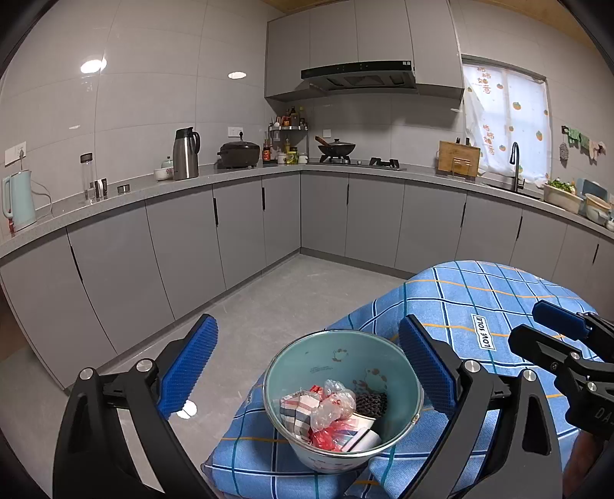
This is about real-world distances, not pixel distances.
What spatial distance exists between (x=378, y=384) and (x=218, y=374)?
2.693ft

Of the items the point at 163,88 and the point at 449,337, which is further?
the point at 163,88

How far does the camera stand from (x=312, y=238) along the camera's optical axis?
1968 mm

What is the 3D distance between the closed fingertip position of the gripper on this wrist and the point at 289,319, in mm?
1226

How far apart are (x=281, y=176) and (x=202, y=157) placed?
2.154 feet

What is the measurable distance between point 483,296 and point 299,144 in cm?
231.5

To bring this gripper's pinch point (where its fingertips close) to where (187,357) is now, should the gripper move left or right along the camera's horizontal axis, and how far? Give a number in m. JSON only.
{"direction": "left", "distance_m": 0.048}

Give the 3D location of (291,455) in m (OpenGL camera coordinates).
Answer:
(-0.025, -0.321, -0.272)

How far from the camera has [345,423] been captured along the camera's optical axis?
1.035 ft

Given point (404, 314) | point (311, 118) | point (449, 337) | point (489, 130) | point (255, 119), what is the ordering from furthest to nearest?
point (311, 118) > point (255, 119) > point (489, 130) > point (404, 314) > point (449, 337)

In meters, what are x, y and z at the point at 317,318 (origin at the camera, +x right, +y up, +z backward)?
(0.060, -0.375, -1.314)

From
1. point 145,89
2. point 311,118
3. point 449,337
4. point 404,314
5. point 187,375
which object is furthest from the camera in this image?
point 311,118

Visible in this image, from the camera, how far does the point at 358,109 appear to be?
1880 mm

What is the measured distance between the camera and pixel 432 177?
4.255 ft

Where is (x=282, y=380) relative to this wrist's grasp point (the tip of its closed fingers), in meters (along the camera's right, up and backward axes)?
(-0.039, -0.166, -0.201)

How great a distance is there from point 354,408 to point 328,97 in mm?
2432

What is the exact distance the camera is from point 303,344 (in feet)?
1.196

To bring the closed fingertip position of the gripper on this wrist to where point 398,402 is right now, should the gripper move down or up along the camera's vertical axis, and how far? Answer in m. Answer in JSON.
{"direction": "down", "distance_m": 0.202}

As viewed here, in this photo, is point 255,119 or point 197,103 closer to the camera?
point 197,103

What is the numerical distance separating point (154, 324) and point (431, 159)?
90.18 inches

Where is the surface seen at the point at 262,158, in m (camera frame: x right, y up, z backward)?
(-0.439, 0.910, -2.155)

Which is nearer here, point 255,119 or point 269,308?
point 269,308

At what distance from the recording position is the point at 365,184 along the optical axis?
5.152ft

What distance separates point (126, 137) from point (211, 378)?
1.467m

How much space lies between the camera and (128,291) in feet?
2.743

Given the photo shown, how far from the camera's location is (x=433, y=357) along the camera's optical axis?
0.074m

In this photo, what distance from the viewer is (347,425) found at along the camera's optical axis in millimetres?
313
